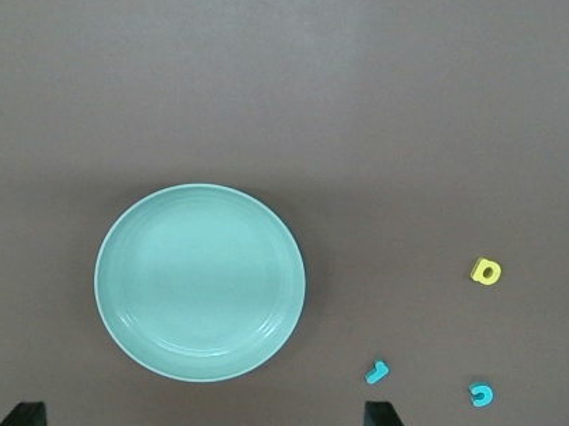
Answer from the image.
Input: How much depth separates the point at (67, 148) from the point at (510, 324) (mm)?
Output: 84
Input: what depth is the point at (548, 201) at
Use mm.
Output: 541
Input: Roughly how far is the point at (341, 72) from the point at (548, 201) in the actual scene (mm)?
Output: 240
